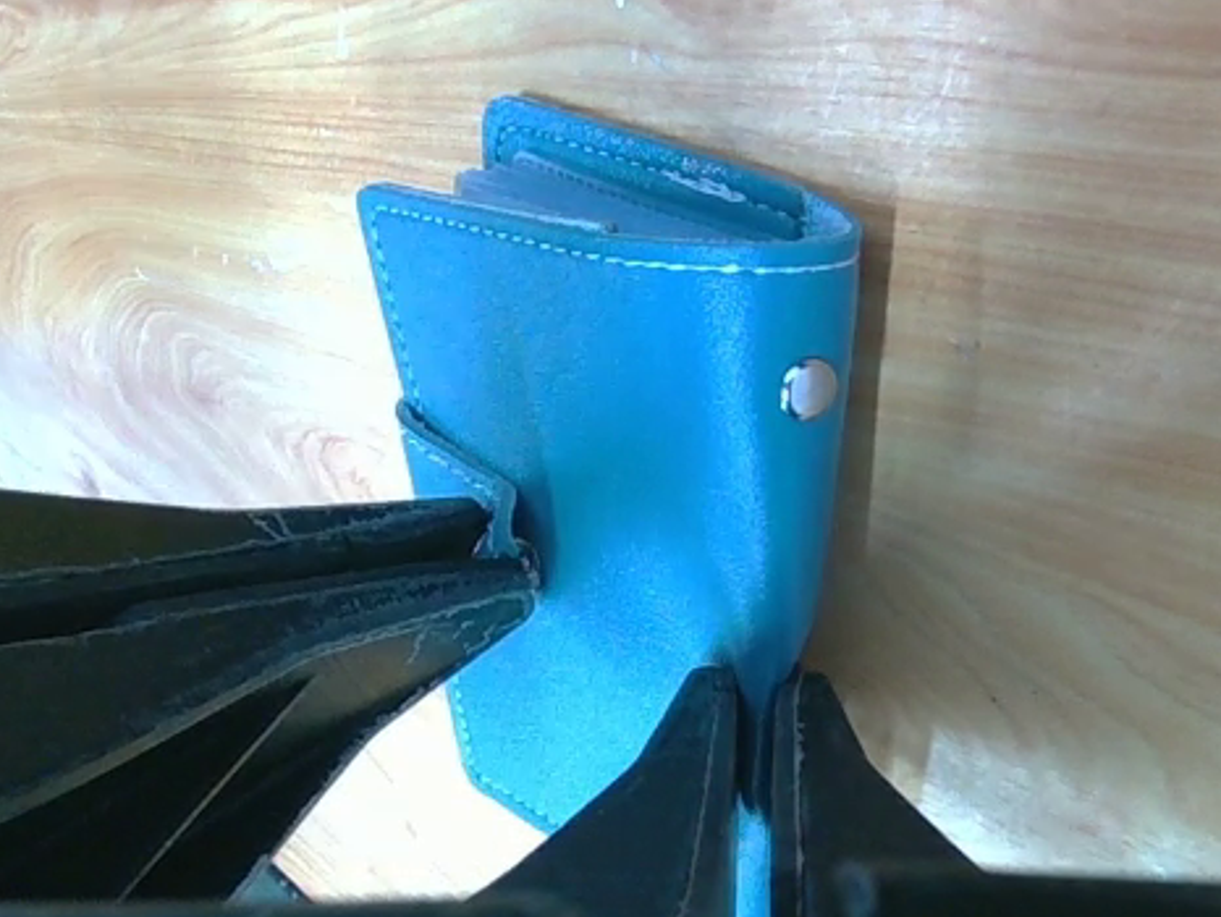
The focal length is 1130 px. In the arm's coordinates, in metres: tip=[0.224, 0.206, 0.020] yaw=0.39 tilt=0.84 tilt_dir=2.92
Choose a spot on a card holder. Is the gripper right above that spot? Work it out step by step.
Card holder: at (622, 357)
Going straight down, the gripper lands at: (777, 660)
Error right in the image ≈ -0.006 m
Error up in the image ≈ 0.047 m
Image right, in the arm's axes = (cos(yaw), sin(yaw)) = (cos(0.39), sin(0.39)) = (0.925, 0.380)
Image up, in the arm's axes = (-sin(yaw), cos(yaw)) = (-0.380, 0.925)
Move = error right * image right + error up * image up = -0.006 * (0.925, 0.380) + 0.047 * (-0.380, 0.925) = (-0.023, 0.041) m
New position = tip + move = (0.224, 0.206) + (-0.023, 0.041) = (0.201, 0.247) m
Length of the move = sqrt((-0.023)^2 + 0.041^2) = 0.047 m
Lined up (within 0.02 m)? 0.047 >= 0.02, so no
